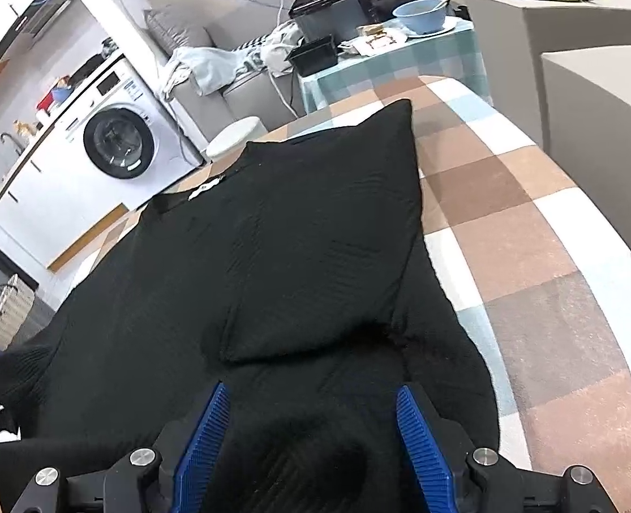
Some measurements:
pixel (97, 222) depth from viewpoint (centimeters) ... 242.7
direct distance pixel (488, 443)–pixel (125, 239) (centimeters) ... 54.4
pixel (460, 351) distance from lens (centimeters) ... 16.0
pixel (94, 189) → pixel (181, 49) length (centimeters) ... 128.2
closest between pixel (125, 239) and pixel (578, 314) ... pixel (578, 314)
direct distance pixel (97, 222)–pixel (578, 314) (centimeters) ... 298.6
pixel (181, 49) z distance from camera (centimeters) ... 158.7
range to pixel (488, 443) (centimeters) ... 12.9
